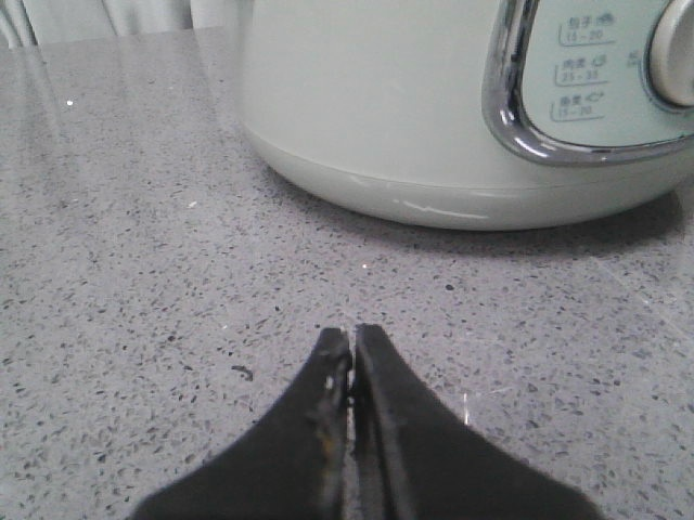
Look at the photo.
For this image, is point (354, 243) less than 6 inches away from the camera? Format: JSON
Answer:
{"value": false}
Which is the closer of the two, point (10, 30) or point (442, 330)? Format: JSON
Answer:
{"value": "point (442, 330)"}
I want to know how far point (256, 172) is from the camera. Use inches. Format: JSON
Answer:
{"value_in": 12.1}
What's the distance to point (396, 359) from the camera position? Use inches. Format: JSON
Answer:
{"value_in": 4.1}
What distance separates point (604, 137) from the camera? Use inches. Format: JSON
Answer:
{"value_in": 7.0}
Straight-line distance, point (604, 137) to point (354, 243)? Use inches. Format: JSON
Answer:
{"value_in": 4.4}
